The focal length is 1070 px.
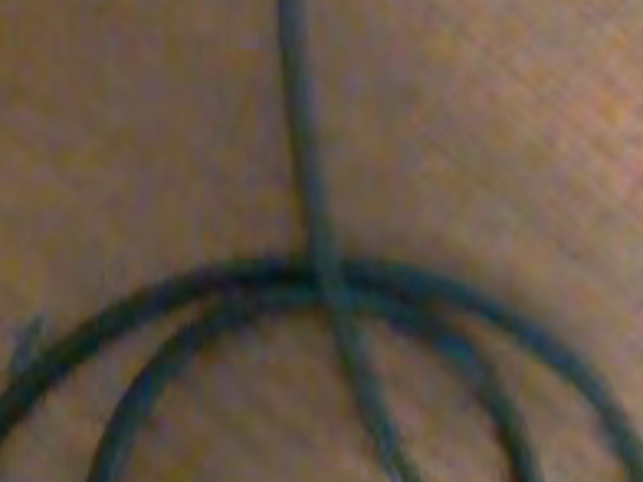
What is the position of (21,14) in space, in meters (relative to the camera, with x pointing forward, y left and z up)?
(0.161, 0.044, 0.033)

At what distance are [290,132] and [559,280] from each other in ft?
0.148

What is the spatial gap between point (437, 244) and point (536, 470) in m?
0.035

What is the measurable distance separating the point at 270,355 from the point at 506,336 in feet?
0.110

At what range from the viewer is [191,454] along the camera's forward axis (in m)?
0.143

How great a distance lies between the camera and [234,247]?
15.2 centimetres

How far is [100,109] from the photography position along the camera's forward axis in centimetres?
15.7

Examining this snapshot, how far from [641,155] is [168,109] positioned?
72 millimetres

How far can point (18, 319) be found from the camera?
0.482 feet

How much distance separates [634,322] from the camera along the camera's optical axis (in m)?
0.153

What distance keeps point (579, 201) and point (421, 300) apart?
0.029 metres

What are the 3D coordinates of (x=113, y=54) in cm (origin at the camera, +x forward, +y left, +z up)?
(16.0, 3.0, 2.8)

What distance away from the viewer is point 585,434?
0.148 metres

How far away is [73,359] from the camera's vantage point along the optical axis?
0.473ft

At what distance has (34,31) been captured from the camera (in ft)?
0.526

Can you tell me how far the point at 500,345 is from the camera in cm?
15.1

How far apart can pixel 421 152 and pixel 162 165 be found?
0.124 feet

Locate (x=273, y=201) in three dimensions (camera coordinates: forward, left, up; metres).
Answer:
(0.155, 0.006, 0.006)
